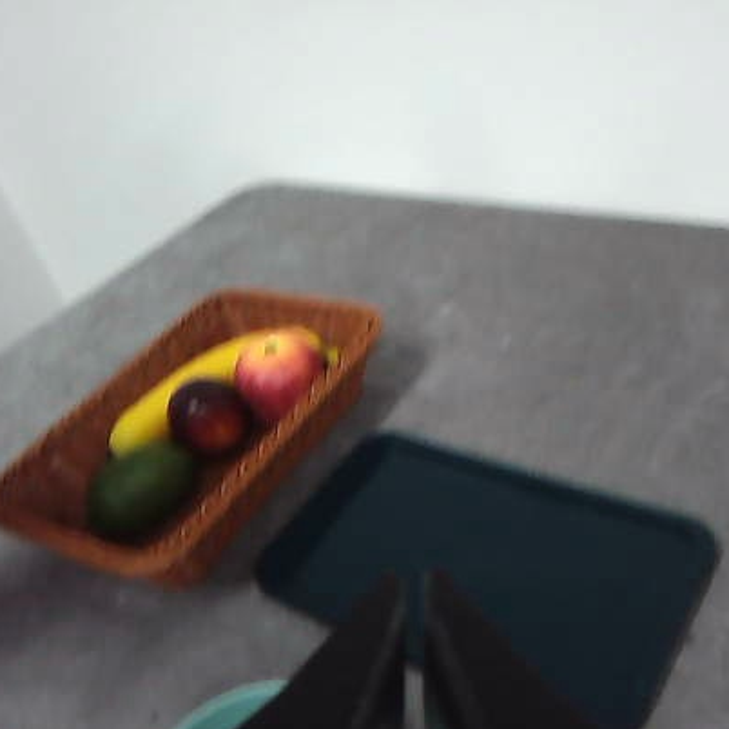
[request] What's the remaining forward stroke to the dark tray at (541, 570)?
A) 0.174 m
B) 0.092 m
C) 0.621 m
D) 0.329 m
[reply] D
[request] Need the left-right offset of the dark tray at (541, 570) wrt the fingertips.
A) 0.081 m right
B) 0.081 m left
[reply] A
